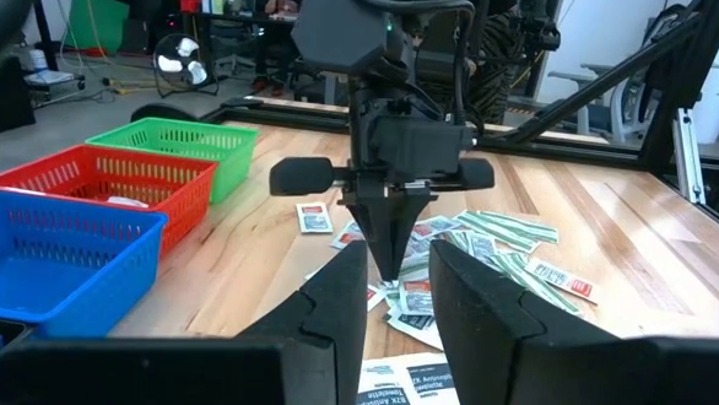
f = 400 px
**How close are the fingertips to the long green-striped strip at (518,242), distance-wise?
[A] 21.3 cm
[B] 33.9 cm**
B

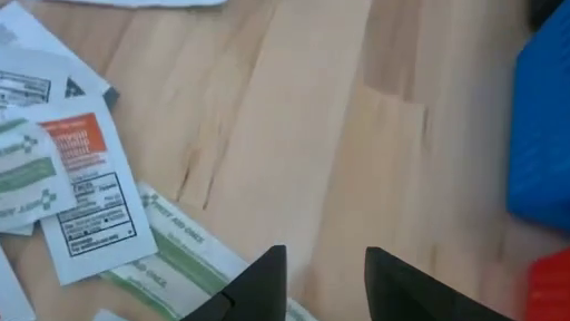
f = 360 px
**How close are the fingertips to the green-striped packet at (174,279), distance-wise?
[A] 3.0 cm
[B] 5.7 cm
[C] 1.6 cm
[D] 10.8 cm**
B

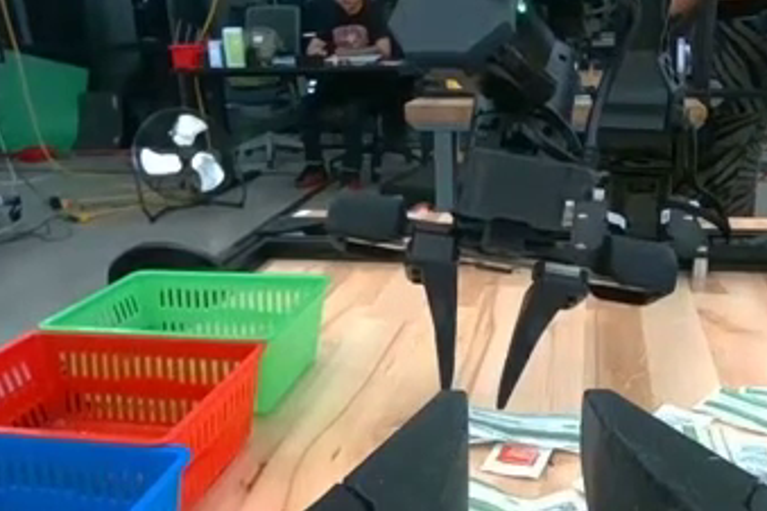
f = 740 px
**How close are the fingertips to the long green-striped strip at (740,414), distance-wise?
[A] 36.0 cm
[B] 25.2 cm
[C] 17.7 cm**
A

